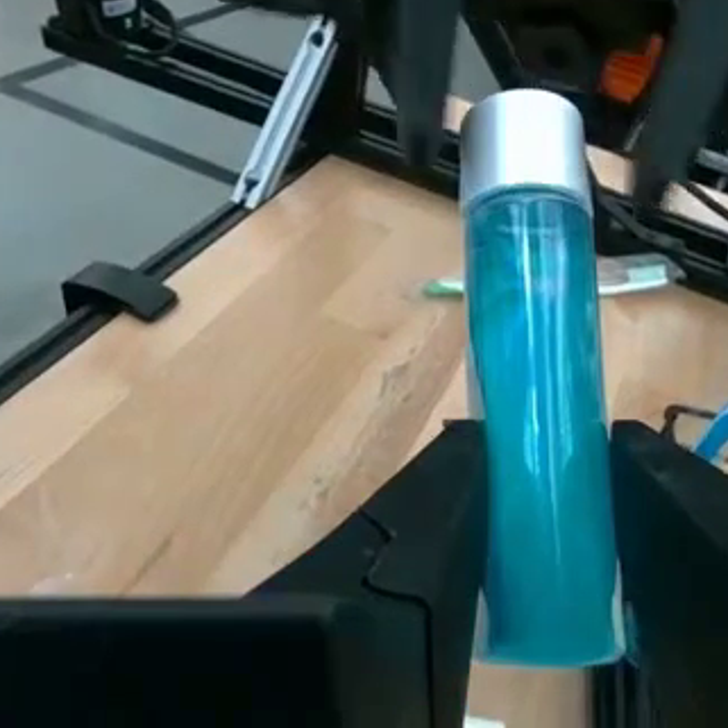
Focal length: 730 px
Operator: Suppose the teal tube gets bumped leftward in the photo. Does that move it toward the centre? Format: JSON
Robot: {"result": "yes"}
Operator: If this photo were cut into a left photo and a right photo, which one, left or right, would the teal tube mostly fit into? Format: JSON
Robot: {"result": "right"}
